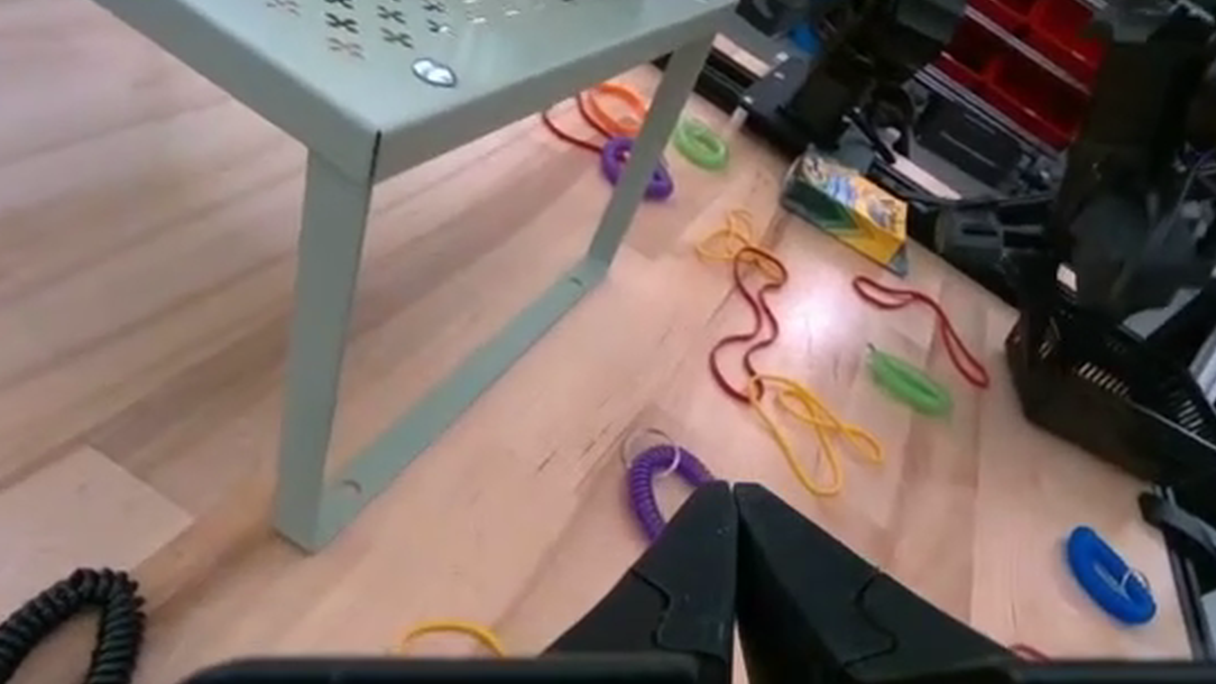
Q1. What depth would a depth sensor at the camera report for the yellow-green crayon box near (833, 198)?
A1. 54.8 cm

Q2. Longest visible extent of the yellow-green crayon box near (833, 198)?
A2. 10.3 cm

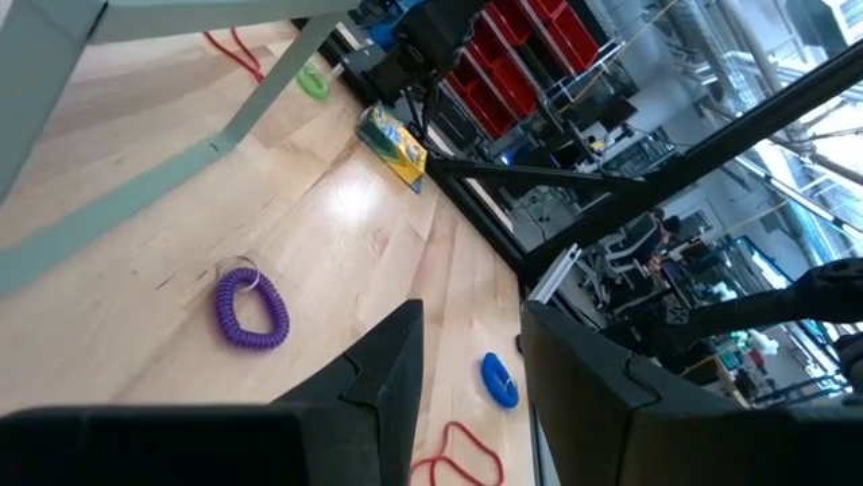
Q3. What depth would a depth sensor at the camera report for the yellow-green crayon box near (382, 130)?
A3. 53.6 cm

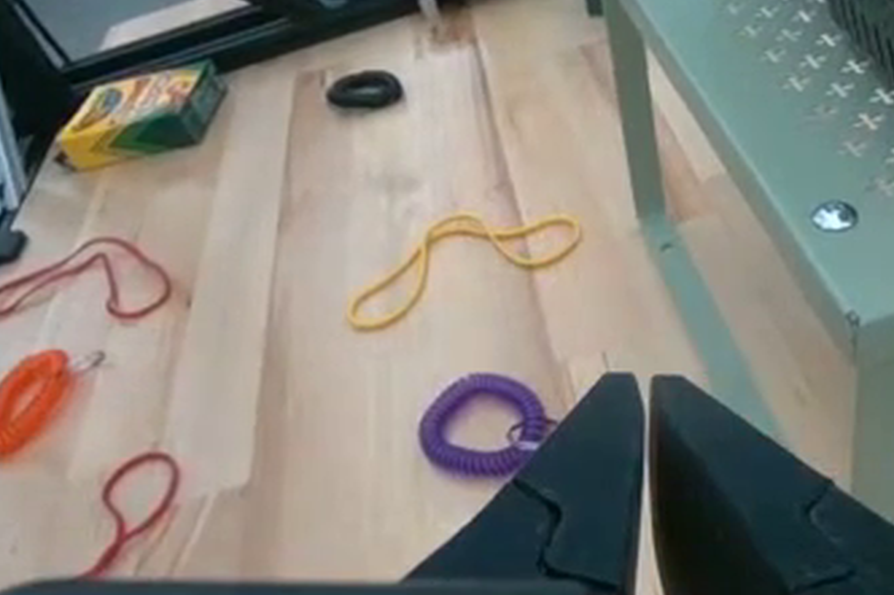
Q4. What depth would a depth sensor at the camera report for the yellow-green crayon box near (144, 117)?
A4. 59.6 cm

